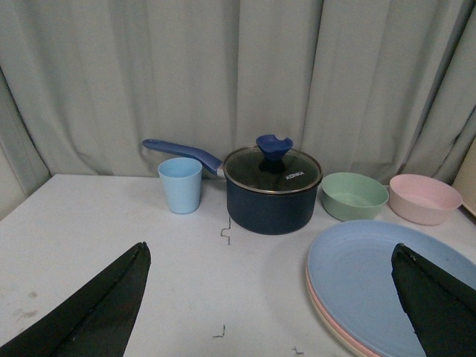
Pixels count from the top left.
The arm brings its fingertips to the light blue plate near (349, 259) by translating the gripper 15.7 centimetres right, 24.8 centimetres down and 24.4 centimetres forward.
